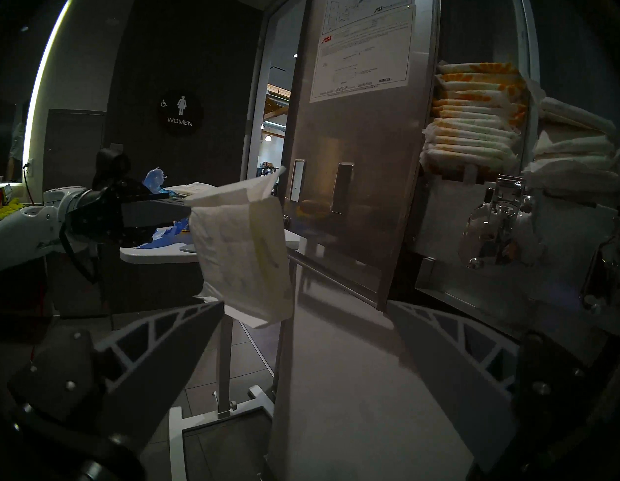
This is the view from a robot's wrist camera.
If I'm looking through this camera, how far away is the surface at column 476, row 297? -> That's 24.7 cm.
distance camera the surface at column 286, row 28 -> Maybe 182.4 cm.
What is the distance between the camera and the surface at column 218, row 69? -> Around 146.2 cm.
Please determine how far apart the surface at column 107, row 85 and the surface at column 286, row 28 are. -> Just about 150.8 cm.
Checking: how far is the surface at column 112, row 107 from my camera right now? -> The surface at column 112, row 107 sits about 118.5 cm away.
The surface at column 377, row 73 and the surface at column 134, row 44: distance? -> approx 169.0 cm
